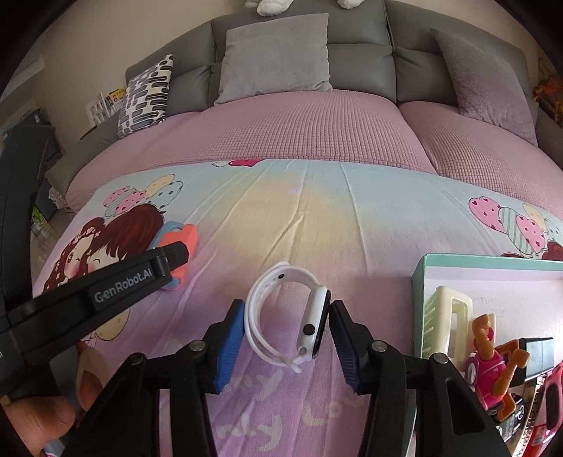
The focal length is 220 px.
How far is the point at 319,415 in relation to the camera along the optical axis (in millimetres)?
103

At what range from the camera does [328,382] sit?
0.116m

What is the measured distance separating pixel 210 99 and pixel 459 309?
42.53 inches

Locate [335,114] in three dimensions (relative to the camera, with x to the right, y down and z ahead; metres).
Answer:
(0.106, -0.287, 0.389)

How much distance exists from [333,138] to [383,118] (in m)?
0.177

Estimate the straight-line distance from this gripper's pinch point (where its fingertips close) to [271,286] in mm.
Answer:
19

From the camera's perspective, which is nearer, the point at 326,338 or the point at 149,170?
the point at 326,338

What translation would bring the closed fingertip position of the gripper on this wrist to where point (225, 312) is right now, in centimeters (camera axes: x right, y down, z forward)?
(-4.8, 1.3, 2.8)

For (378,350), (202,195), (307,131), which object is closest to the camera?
(378,350)

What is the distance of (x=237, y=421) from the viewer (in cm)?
10.7

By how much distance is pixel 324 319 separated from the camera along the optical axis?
104 mm

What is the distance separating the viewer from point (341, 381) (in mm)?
115

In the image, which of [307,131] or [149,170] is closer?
[307,131]

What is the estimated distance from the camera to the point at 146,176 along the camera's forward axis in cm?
34.3

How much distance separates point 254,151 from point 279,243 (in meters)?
0.224

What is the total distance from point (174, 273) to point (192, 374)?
4.82 inches

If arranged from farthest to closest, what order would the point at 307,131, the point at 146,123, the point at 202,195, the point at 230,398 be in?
the point at 146,123 → the point at 307,131 → the point at 202,195 → the point at 230,398

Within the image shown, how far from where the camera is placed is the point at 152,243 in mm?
202

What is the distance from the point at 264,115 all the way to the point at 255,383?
494mm

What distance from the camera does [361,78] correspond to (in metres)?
0.549

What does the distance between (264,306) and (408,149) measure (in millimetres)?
340

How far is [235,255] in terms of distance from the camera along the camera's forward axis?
0.188 metres

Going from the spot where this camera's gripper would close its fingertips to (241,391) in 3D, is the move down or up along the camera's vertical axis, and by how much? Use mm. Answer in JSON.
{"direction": "down", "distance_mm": 60}

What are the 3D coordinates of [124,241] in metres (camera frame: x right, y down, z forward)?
(-0.210, -0.009, 0.226)

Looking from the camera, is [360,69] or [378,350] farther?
[360,69]

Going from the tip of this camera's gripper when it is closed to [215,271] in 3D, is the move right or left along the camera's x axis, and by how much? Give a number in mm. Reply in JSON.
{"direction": "left", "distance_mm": 61}

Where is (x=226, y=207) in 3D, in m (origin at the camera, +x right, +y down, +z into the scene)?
(-0.064, -0.044, 0.228)
